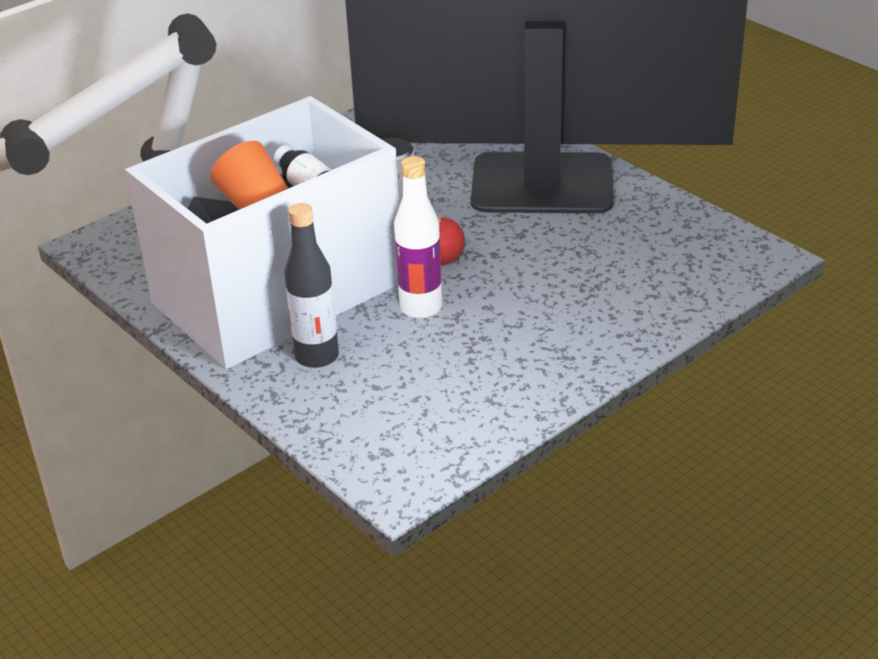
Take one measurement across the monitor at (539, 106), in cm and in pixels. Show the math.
Actual span ≈ 57.7 cm
Endpoints: (354, 106), (736, 106)
Span in the image = 736 − 354 = 382 px
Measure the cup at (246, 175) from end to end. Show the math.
Actual span ≈ 7.8 cm
Endpoints: (221, 191), (271, 161)
Span in the image = √((271 − 221)² + (191 − 161)²) = 58 px
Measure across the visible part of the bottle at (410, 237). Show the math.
Actual span ≈ 6.0 cm
Endpoints: (395, 238), (439, 236)
Span in the image = √((439 − 395)² + (238 − 236)²) = 44 px
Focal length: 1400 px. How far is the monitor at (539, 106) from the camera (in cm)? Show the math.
Depth = focal length × actual span / span in the image = 1400 × 57.7 / 382 = 211.5 cm
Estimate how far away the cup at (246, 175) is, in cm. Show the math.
Depth = focal length × actual span / span in the image = 1400 × 7.8 / 58 = 188.3 cm
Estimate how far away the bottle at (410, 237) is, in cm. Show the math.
Depth = focal length × actual span / span in the image = 1400 × 6.0 / 44 = 190.9 cm
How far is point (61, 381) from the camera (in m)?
2.576
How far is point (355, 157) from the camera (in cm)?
195.5
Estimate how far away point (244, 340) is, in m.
1.870
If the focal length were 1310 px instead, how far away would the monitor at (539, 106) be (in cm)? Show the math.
Depth = focal length × actual span / span in the image = 1310 × 57.7 / 382 = 197.9 cm
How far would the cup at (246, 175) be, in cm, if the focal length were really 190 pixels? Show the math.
Depth = focal length × actual span / span in the image = 190 × 7.8 / 58 = 25.6 cm
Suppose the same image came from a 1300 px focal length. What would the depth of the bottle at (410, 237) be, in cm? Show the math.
Depth = focal length × actual span / span in the image = 1300 × 6.0 / 44 = 177.3 cm
